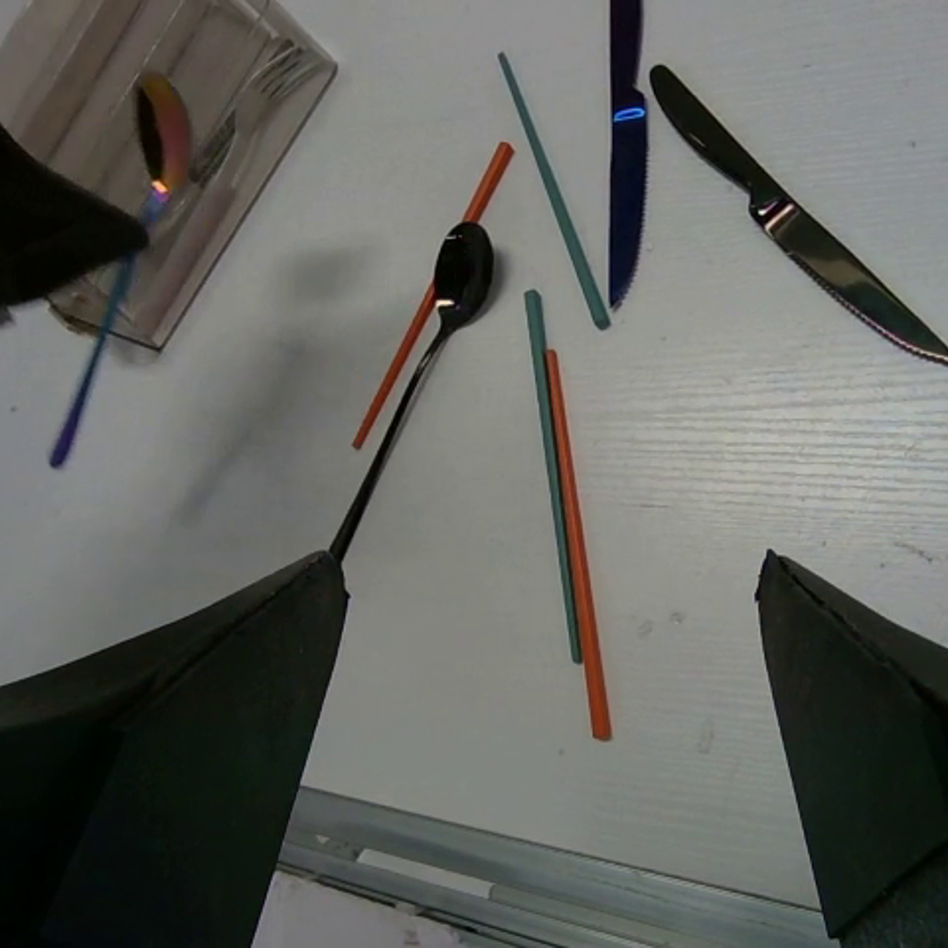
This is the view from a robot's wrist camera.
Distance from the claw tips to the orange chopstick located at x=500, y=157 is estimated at 13.3in.
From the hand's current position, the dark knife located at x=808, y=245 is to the right.
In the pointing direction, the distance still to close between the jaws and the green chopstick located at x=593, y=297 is 9.1in.
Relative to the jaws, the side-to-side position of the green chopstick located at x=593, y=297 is 0.4in right.
